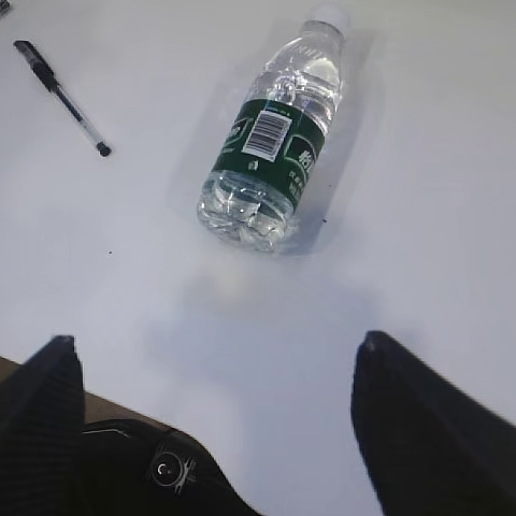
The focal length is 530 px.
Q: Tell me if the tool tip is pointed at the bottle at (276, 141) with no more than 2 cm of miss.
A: no
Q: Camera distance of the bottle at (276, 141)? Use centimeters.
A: about 32.1 cm
